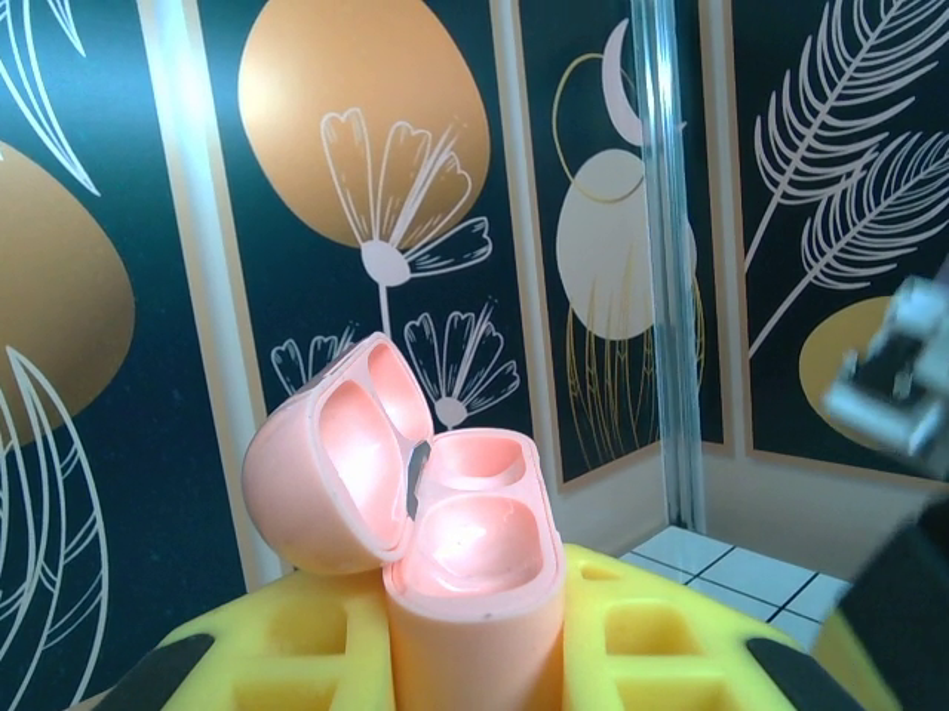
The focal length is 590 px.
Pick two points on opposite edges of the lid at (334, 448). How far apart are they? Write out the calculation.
Real size ≈ 2.2 cm
Opposite edges: (292, 397), (408, 536)
Apparent size = √((408 - 292)² + (536 - 397)²) = 181 px
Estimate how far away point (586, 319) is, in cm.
75.3
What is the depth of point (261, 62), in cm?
48.8
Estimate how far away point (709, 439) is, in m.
0.85
